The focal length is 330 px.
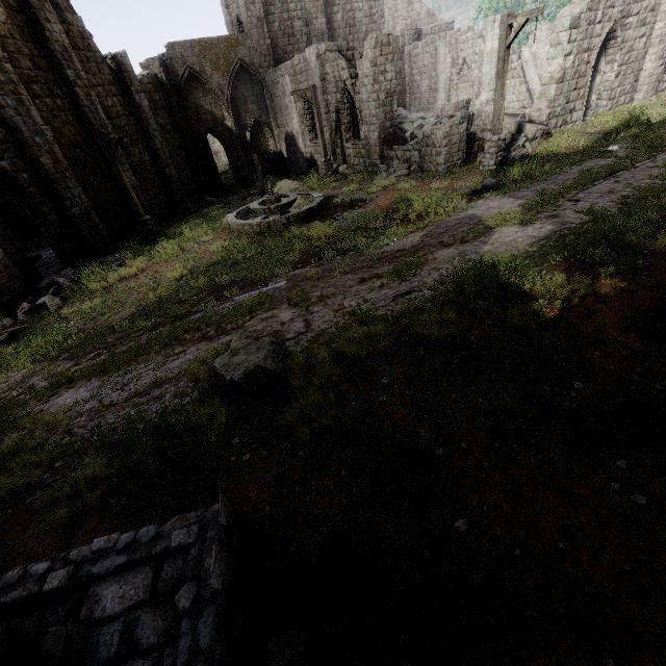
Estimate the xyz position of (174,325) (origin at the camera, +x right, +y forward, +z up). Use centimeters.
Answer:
(-394, 826, 19)

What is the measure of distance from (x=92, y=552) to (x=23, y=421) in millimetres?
4500

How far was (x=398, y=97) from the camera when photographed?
3259cm

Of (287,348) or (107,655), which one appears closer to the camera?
(107,655)

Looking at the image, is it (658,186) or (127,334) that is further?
(658,186)

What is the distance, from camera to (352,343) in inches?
234

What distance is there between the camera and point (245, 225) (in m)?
13.1

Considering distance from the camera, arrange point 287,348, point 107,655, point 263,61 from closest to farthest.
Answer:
point 107,655, point 287,348, point 263,61

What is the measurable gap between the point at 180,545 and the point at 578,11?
75.2ft

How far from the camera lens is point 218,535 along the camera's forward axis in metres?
3.15

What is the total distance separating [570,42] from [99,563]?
23.2 meters

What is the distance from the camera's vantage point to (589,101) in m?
18.1

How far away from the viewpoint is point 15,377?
7871 millimetres

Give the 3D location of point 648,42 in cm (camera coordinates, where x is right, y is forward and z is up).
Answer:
(1641, 1730, 1511)

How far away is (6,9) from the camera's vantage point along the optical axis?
1288cm

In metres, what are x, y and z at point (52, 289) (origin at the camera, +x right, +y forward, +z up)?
(-9.86, 11.70, 1.52)

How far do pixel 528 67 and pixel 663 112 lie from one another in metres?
10.7

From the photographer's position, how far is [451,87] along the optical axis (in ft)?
94.1

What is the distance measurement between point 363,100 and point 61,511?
65.1 feet

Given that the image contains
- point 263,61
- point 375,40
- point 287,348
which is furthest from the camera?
point 263,61

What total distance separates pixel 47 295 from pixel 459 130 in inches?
671

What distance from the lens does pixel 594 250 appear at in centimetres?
728

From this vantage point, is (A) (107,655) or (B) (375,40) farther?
(B) (375,40)
